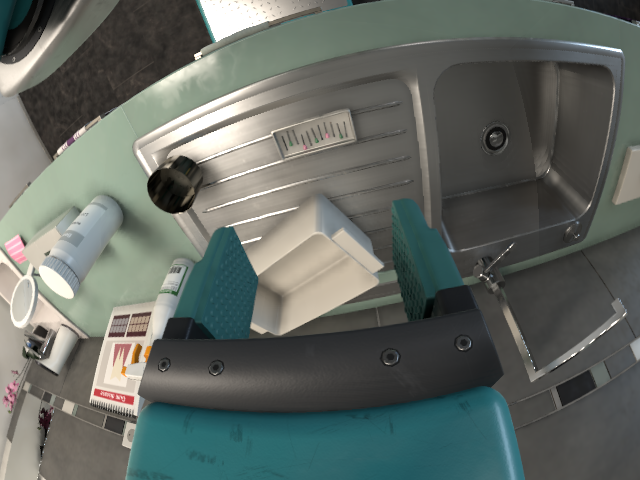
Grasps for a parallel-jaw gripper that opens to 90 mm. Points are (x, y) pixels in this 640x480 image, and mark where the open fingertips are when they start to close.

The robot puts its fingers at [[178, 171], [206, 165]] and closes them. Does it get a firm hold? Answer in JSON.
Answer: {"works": false, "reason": "slips"}

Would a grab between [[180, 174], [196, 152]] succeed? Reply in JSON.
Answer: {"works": true}

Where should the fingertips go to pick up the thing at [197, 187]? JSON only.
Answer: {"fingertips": [[165, 151], [207, 185]]}

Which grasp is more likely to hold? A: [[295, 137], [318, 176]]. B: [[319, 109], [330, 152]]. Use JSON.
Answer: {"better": "B", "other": "slips"}

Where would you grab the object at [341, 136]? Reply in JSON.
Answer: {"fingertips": [[306, 111], [321, 156]]}

